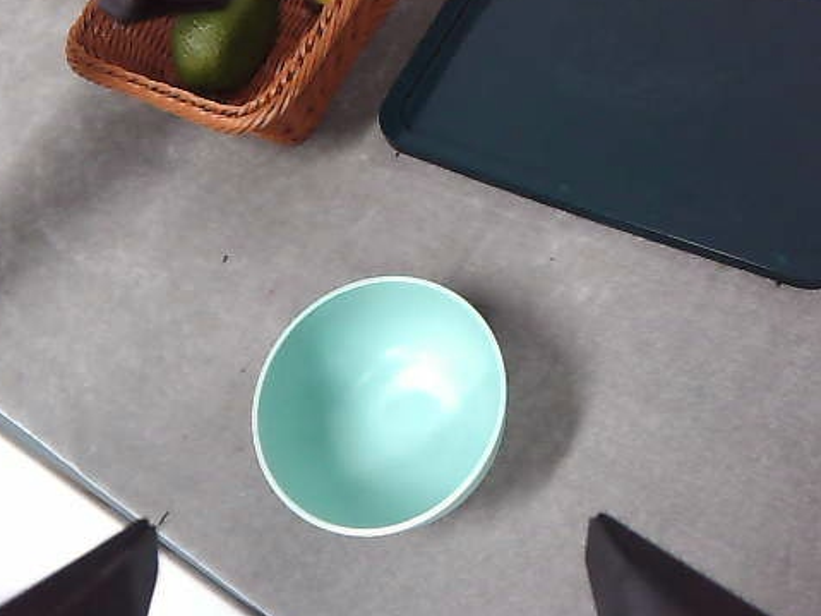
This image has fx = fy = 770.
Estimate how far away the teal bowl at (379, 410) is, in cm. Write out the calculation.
True span: about 12.1 cm
Edge pixels: (368, 536), (391, 276)
Apparent span = sqrt((391 - 368)^2 + (536 - 276)^2) = 261 px
Distance = focal length * true span / apparent span = 770 * 12.1 / 261 = 35.7 cm
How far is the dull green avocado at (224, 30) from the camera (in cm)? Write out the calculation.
True span: about 6.4 cm
Edge pixels: (173, 30), (276, 30)
Apparent span = 276 - 173 = 103 px
Distance = focal length * true span / apparent span = 770 * 6.4 / 103 = 47.8 cm
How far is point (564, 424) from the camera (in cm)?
36.4
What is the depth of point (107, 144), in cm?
55.0
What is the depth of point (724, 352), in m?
0.350
